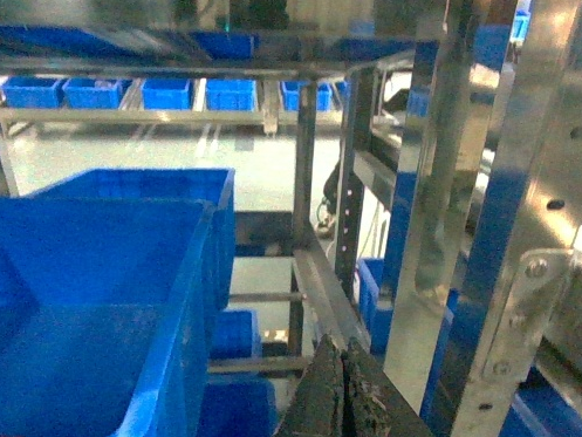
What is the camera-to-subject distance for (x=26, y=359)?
0.556m

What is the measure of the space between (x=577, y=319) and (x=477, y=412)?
0.134m

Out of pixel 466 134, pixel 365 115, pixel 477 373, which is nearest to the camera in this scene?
pixel 466 134

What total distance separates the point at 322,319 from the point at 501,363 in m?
0.341

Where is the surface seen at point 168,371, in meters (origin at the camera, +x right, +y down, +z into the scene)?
(-0.081, 0.102, 0.305)

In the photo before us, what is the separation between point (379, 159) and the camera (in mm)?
904

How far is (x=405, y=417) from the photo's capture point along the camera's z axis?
7.2 centimetres

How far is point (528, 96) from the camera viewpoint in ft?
0.978

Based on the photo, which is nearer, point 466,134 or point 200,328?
point 466,134

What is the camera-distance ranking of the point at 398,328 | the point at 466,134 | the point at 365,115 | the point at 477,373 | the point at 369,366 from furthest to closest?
the point at 365,115 → the point at 477,373 → the point at 398,328 → the point at 466,134 → the point at 369,366

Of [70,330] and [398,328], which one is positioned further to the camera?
[70,330]

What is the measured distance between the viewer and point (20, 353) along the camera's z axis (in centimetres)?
56.5

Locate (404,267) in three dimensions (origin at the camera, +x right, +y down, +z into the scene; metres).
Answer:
(0.072, 0.032, 0.297)

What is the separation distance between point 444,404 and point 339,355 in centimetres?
39.5

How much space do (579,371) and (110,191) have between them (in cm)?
94.3

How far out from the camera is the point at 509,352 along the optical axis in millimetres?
370

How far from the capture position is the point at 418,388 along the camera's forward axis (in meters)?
0.352

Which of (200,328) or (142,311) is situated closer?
(200,328)

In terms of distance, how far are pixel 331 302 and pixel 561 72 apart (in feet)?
1.624

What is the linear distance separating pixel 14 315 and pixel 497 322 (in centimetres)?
60.9

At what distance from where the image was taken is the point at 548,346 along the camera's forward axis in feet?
1.199

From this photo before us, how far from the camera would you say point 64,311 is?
653 millimetres

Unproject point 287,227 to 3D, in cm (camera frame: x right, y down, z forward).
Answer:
(-0.9, 2.4, 109.1)
